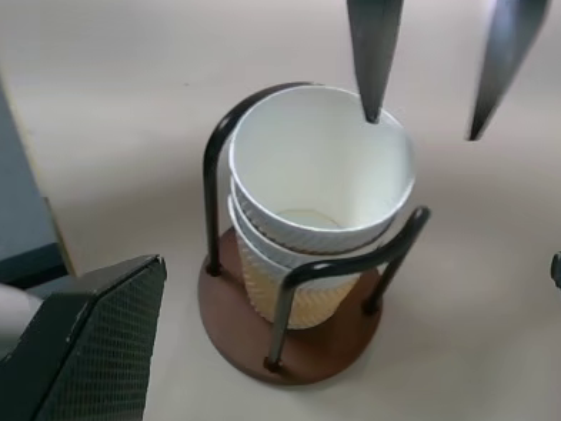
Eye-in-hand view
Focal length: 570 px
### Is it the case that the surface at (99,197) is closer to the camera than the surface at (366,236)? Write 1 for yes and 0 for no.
0

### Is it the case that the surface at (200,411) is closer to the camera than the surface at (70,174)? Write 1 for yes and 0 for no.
1

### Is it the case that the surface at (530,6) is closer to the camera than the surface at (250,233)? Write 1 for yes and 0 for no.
1

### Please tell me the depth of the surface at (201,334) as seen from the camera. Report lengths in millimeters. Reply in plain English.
It's roughly 305mm from the lens.

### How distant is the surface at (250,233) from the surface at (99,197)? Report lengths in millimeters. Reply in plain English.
About 158mm, straight-line.

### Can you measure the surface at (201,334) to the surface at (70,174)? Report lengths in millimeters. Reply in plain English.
134mm

